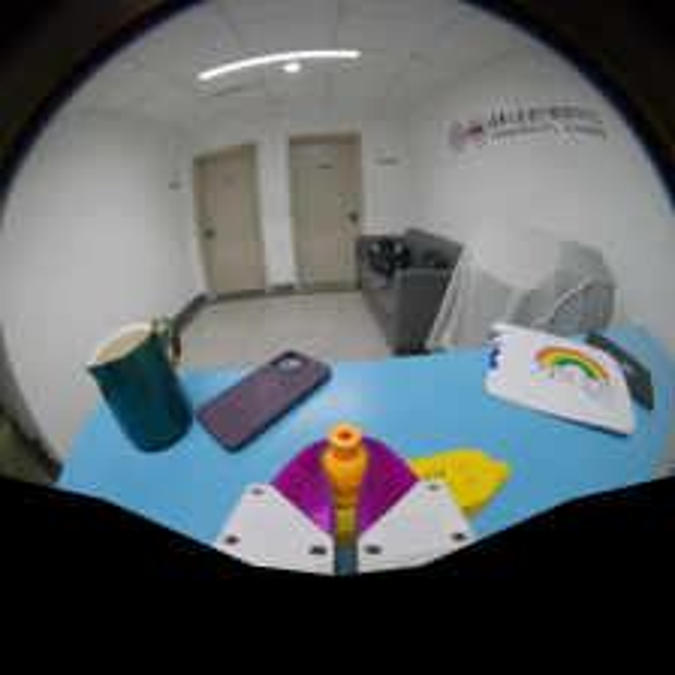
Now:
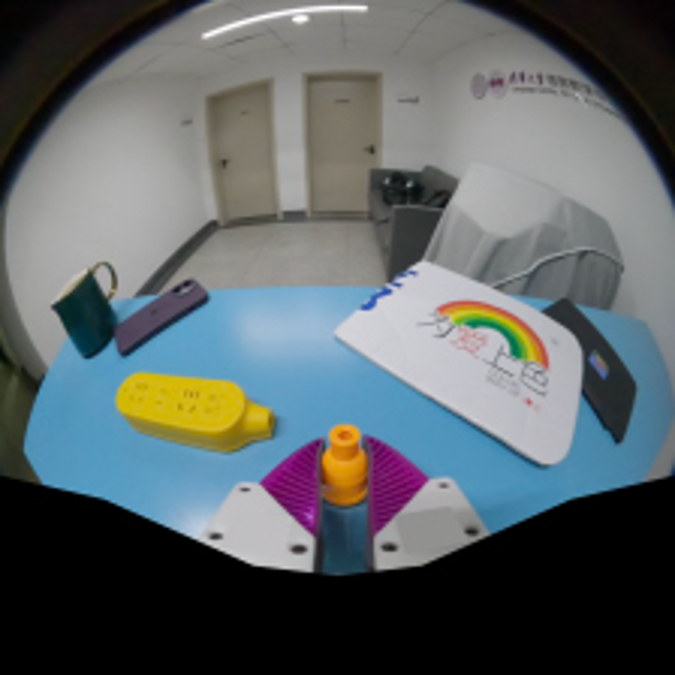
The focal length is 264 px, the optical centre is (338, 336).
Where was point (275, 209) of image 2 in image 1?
[264, 283]
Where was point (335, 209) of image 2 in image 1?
[323, 280]
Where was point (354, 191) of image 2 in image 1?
[340, 261]
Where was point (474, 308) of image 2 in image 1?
[555, 352]
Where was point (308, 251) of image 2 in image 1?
[305, 325]
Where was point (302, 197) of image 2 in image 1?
[290, 269]
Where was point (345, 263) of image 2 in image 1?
[344, 334]
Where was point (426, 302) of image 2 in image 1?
[526, 355]
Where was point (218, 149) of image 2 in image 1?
[204, 217]
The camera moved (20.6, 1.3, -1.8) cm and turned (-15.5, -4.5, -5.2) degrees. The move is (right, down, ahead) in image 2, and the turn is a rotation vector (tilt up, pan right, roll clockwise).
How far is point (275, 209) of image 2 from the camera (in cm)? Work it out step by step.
Match in image 1: (264, 283)
Lens distortion: too large to triangulate
Estimated depth ≈ 324.7 cm
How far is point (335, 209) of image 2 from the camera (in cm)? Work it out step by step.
Match in image 1: (323, 280)
Lens distortion: too large to triangulate
Estimated depth ≈ 324.7 cm
